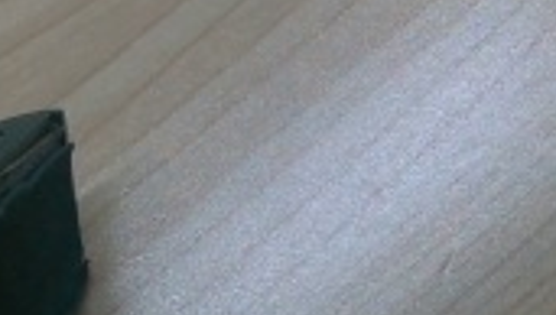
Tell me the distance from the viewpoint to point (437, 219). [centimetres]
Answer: 10.6 centimetres.
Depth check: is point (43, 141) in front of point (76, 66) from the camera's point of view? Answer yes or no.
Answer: Yes.
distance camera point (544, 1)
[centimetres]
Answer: 12.2 centimetres.
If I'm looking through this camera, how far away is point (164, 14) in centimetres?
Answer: 12.2 centimetres.
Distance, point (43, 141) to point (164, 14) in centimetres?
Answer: 4.3 centimetres.
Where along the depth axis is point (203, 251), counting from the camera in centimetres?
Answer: 10.5 centimetres.
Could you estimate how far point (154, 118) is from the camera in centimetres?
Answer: 11.4 centimetres.
